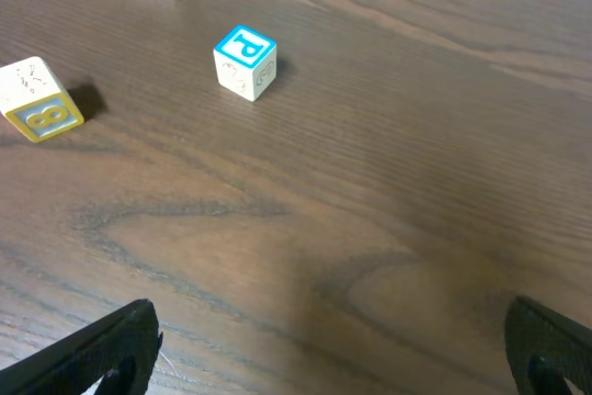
- fingertips to the block seen at (x=35, y=103) (centimetres): 20.1
